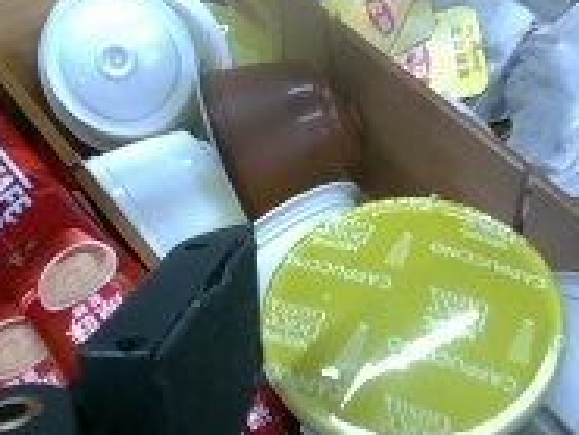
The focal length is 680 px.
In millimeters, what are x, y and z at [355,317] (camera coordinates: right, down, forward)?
(10, 14, 96)

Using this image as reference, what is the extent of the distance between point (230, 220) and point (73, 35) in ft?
0.203

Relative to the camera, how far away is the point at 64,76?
0.595ft

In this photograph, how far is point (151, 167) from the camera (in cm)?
17.3

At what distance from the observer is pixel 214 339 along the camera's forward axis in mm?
75

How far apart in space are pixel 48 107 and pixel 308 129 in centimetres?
8.0

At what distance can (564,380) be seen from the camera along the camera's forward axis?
0.127 meters

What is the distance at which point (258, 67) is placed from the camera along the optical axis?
176mm

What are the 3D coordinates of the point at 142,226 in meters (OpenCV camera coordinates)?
(-0.033, 0.002, 0.165)

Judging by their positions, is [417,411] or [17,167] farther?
[17,167]

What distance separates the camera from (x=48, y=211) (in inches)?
5.84

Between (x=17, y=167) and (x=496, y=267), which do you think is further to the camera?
(x=17, y=167)

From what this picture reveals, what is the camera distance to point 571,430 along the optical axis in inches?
4.89

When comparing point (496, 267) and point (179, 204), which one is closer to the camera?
point (496, 267)

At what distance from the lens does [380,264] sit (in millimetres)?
101

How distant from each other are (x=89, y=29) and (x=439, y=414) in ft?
0.448

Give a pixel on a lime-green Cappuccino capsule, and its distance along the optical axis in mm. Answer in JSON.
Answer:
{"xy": [414, 327], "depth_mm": 93}
